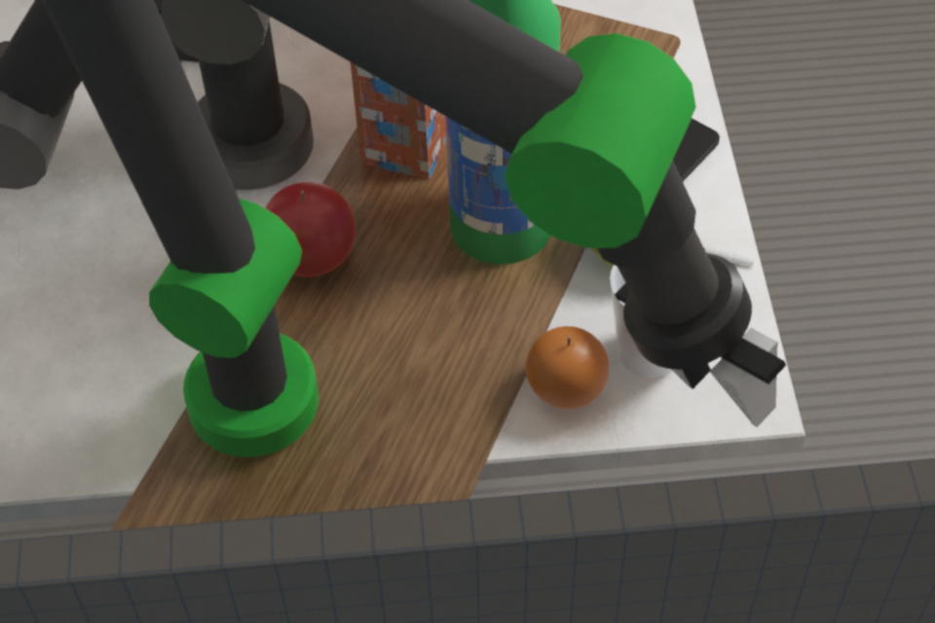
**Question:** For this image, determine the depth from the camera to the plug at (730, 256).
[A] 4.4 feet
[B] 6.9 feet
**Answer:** A

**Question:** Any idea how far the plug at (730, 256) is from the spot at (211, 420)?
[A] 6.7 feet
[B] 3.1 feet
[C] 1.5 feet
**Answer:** C

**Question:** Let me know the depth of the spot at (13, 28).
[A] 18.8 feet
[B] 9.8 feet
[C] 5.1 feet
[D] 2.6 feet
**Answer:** C

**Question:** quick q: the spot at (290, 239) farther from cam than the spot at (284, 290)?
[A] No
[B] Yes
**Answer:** A

